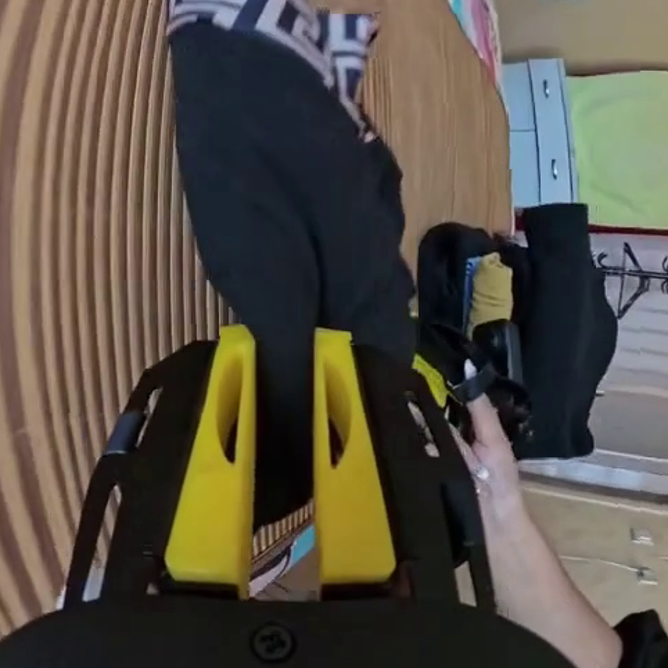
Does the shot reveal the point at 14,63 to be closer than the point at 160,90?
Yes

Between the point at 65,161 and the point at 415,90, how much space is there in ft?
1.582

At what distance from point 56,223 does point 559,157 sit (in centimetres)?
247.2

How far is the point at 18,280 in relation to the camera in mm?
140

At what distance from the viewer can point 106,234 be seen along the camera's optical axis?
17.6 centimetres

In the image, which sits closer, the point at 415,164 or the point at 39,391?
the point at 39,391

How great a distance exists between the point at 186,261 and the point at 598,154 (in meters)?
2.617

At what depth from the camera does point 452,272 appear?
0.499m

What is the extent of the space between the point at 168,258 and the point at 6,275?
9.3 cm

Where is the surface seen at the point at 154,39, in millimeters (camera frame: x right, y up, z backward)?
(-101, 175, -174)

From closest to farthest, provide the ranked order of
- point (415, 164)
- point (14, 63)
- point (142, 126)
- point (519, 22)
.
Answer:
point (14, 63)
point (142, 126)
point (415, 164)
point (519, 22)

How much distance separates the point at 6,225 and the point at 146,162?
0.279 feet

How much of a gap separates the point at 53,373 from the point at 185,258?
0.101 meters

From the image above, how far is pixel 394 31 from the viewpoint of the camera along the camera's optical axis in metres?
0.421

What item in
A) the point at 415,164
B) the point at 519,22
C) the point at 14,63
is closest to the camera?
the point at 14,63

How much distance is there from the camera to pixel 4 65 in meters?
0.111

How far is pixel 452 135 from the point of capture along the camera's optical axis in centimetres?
62.0

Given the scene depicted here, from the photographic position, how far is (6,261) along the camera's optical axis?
0.438ft

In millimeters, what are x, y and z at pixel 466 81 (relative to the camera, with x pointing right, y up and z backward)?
(299, 545, -723)

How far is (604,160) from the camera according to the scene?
75.12 inches

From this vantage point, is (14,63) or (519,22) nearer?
(14,63)

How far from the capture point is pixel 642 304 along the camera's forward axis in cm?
202.5

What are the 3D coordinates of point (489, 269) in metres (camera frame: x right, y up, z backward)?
(0.197, 0.080, -0.469)
